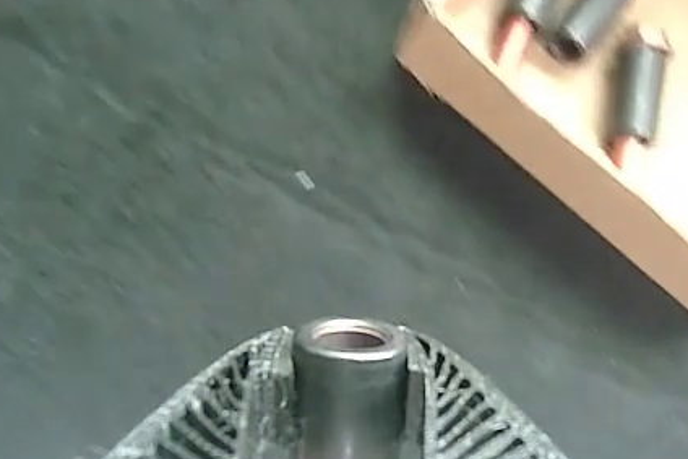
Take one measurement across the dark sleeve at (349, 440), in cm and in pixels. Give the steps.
Actual size ≈ 1.7 cm
Edges: (297, 439), (400, 442)
Size in pixels = √((400 - 297)² + (442 - 439)²) = 103 px
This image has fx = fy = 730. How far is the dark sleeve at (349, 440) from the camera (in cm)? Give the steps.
Depth = focal length × actual size / size in pixels = 730 × 1.7 / 103 = 12.0 cm
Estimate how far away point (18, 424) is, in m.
0.229
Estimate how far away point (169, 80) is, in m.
0.272
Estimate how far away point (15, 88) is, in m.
0.260
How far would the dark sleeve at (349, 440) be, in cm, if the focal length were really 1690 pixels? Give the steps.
Depth = focal length × actual size / size in pixels = 1690 × 1.7 / 103 = 27.9 cm
